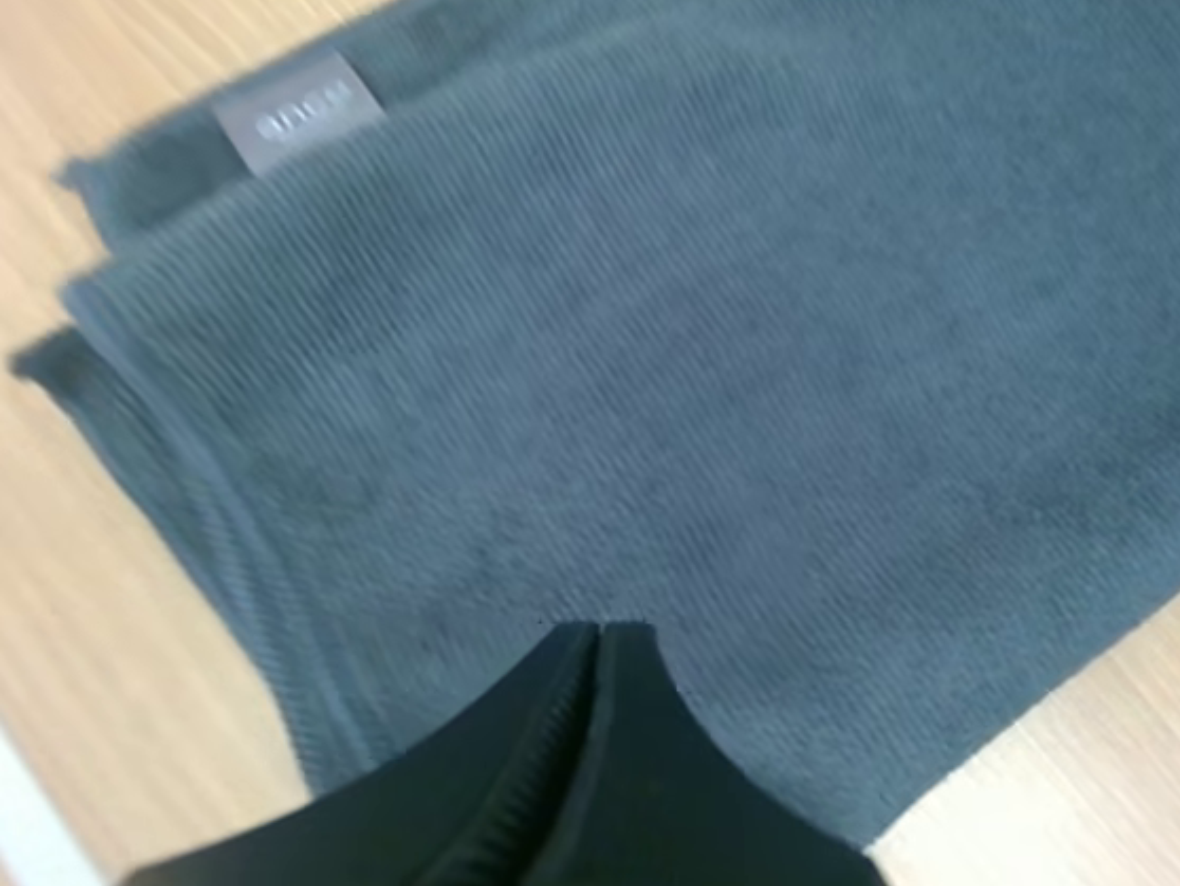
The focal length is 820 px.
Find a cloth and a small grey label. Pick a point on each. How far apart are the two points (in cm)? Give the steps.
Cloth: at (804, 328), depth ≈ 18.1 cm
Small grey label: at (303, 119), depth ≈ 18.9 cm
Gap across the image ≈ 12.5 cm
Depth gap = 18.9 - 18.1 = 0.8 cm
Total distance = √(gap across the image² + depth gap²) = √(12.5² + 0.8²) = 12.5 cm
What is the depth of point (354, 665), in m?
0.162
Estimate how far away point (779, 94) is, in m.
0.188
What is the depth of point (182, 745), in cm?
16.6
